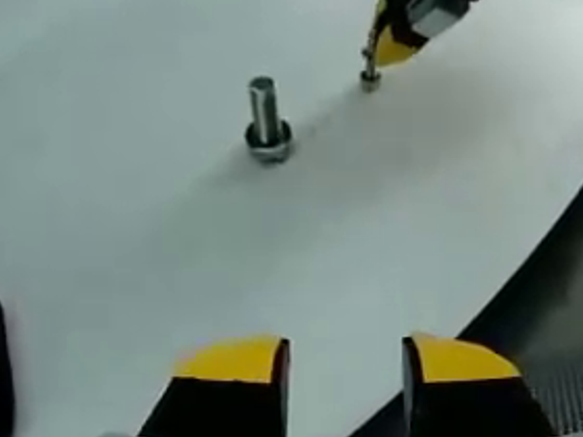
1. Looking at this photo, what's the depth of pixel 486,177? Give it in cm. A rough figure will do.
32 centimeters
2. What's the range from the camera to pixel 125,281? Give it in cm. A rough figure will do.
29 centimeters
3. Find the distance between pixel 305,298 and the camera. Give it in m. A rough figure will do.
0.28 meters
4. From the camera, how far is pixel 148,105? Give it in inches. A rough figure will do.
15 inches
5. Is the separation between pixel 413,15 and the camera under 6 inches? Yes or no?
no
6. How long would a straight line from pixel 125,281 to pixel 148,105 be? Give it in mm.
177 millimeters
